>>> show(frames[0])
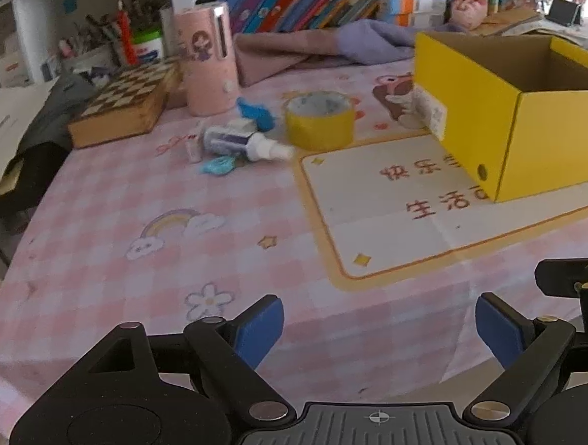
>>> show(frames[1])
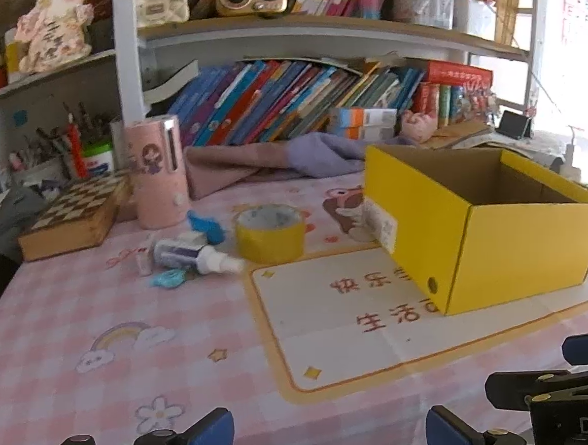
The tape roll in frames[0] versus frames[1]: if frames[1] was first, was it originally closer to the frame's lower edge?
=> yes
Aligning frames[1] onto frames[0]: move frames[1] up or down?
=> up
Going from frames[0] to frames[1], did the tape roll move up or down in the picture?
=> down
